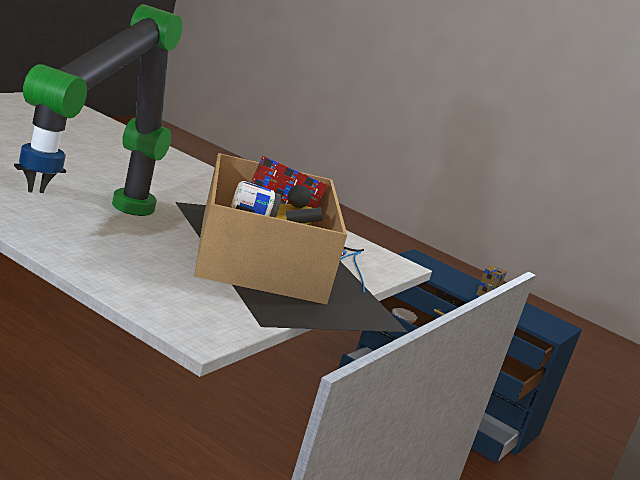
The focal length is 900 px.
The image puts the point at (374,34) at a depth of 18.5 ft.
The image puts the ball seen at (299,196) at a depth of 7.1 ft.
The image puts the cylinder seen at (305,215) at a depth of 6.7 ft.
